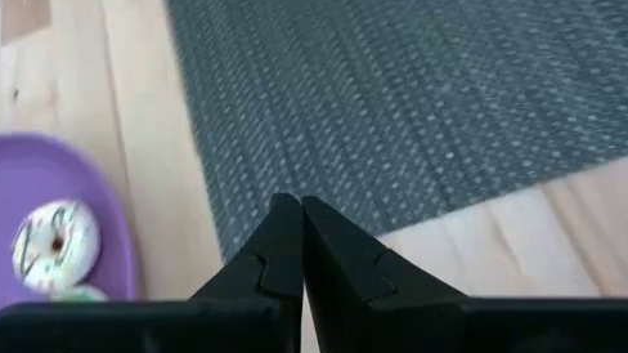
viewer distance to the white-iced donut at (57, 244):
216 mm
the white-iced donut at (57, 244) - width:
46 mm
